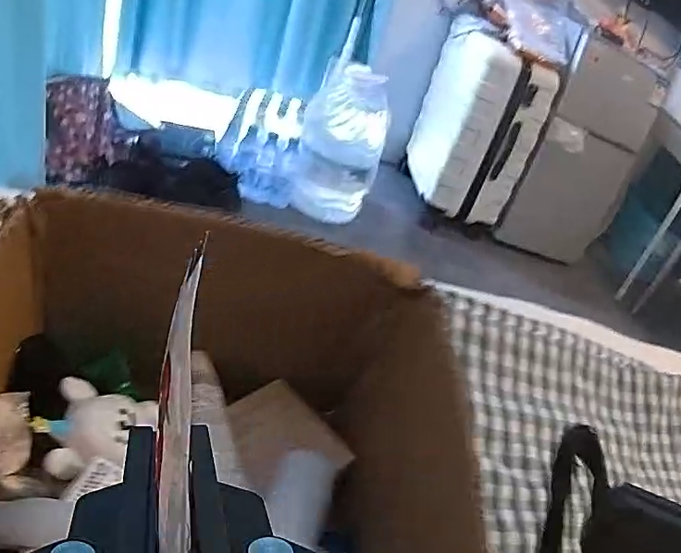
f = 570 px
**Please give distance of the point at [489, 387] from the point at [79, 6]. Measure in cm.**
about 154.1 cm

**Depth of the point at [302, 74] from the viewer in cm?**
about 192.3 cm

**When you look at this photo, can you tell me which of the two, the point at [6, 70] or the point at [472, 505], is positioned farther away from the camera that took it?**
the point at [6, 70]

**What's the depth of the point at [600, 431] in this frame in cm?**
about 45.4 cm

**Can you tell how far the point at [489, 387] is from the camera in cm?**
about 42.8 cm

